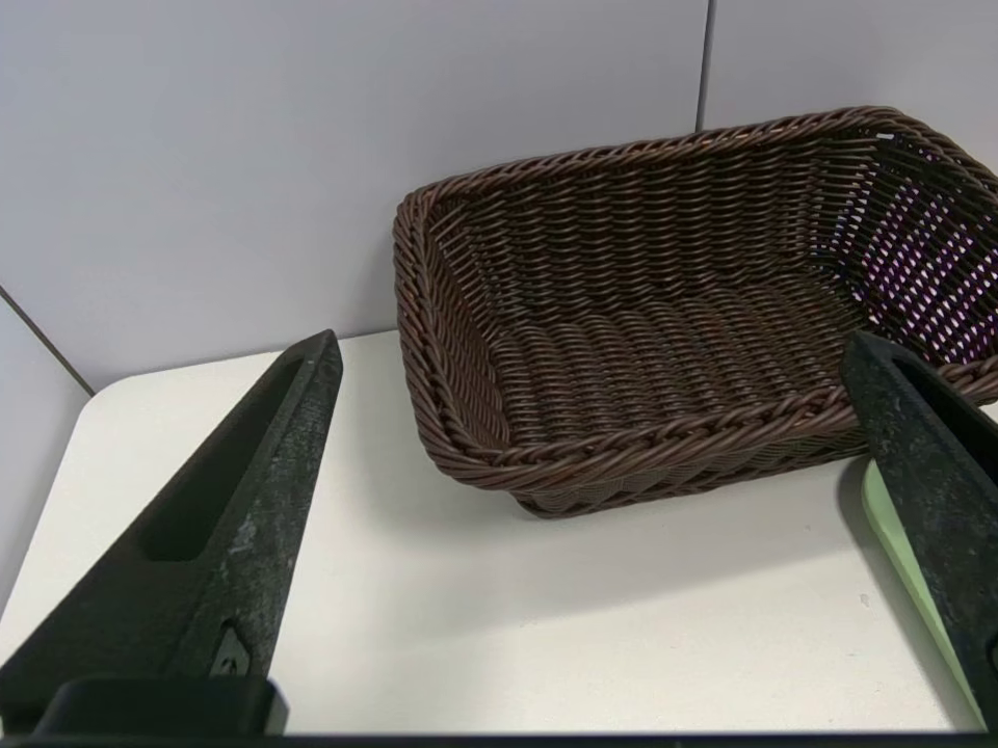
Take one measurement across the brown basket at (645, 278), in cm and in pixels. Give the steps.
True span ≈ 18.9 cm
Opposite edges: (726, 129), (788, 469)
Apparent span = √((788 − 726)² + (469 − 129)²) = 346 px
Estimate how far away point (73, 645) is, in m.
0.063
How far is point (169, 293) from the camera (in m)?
0.398
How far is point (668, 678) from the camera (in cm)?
28.6
